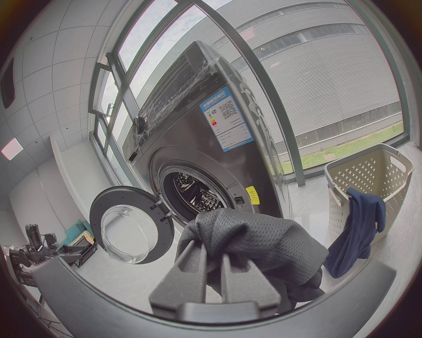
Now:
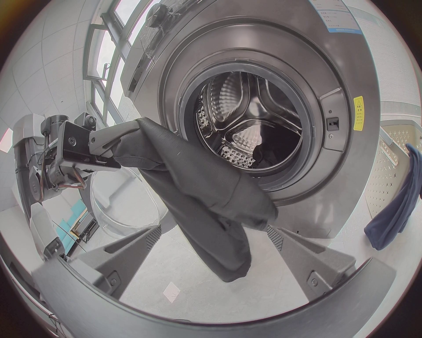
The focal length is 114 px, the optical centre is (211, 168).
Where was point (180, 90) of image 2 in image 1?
[159, 172]
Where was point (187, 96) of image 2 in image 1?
[163, 177]
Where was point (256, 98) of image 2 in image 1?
hidden
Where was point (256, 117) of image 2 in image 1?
hidden
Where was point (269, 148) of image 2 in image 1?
hidden
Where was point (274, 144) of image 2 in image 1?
hidden
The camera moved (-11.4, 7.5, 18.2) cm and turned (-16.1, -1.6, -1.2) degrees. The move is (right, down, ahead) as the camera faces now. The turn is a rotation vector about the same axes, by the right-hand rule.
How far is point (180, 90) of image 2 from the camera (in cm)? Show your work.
In image 1: (159, 172)
Lens distortion: too large to triangulate
Depth ≈ 22.5 cm
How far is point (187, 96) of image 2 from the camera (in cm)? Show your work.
In image 1: (163, 177)
Lens distortion: too large to triangulate
Depth ≈ 22.3 cm
